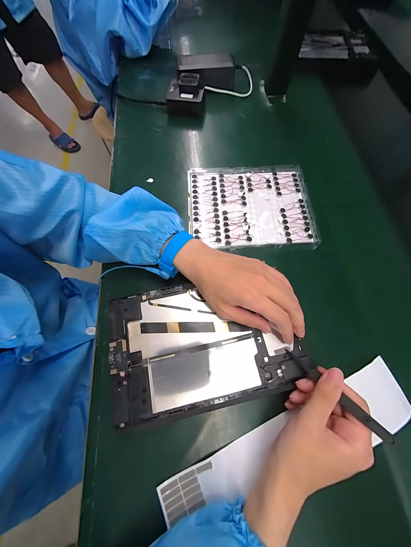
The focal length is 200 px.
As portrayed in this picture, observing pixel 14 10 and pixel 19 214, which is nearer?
pixel 19 214

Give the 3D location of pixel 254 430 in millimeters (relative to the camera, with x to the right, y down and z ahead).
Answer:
(59, 190, 246)

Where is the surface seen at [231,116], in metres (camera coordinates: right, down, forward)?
(0.059, -0.356, 0.444)

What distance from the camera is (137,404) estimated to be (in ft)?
0.756

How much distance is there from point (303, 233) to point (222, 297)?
0.644 ft

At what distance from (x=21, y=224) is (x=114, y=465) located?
0.989ft

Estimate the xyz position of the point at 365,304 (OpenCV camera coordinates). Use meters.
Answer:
(0.263, 0.049, 0.326)

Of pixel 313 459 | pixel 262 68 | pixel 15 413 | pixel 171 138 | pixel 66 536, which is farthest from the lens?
pixel 66 536

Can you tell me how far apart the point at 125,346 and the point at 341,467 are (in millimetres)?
250

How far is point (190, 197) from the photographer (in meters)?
0.352

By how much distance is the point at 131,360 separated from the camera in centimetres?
24.7

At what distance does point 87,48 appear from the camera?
0.534 m

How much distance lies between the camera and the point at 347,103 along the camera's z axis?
528mm

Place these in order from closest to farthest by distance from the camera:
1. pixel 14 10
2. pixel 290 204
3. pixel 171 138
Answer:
pixel 290 204
pixel 171 138
pixel 14 10

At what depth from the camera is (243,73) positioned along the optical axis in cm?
46.1

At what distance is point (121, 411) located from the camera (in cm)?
22.9

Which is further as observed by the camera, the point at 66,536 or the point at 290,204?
the point at 66,536

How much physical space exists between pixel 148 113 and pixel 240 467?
0.660 meters

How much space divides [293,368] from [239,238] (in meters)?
0.200

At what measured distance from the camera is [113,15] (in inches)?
18.48

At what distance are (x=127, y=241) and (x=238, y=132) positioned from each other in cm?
36.4

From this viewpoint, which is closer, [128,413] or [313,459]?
[313,459]

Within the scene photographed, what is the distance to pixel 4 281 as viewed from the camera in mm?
217
